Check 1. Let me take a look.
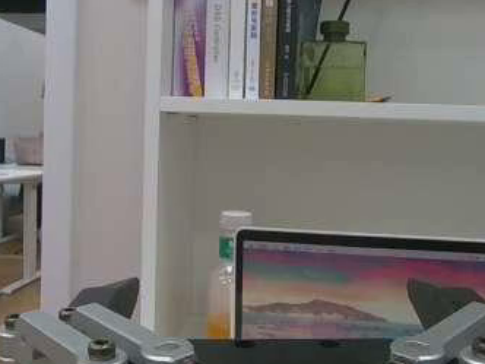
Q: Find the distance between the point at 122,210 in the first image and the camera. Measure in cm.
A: Approximately 96.4 cm
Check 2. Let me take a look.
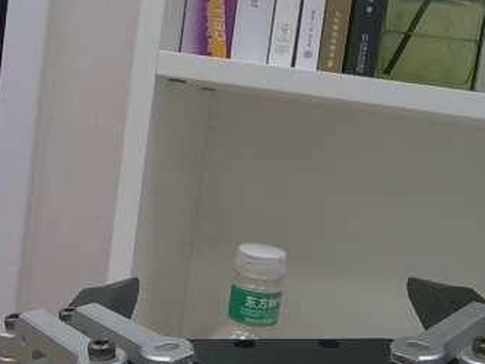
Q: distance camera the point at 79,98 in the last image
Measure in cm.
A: Approximately 68.2 cm
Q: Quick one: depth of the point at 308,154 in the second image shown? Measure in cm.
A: Approximately 64.6 cm
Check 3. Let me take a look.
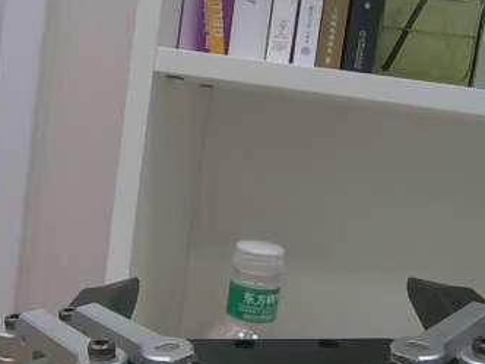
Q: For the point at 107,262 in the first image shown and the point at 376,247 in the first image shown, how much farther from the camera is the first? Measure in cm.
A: Approximately 43.4 cm
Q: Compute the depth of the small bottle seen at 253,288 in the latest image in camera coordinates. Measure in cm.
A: Approximately 44.6 cm
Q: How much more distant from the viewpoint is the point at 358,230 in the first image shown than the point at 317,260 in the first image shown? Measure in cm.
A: Approximately 36.5 cm
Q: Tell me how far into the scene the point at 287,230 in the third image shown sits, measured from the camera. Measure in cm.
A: Approximately 65.8 cm
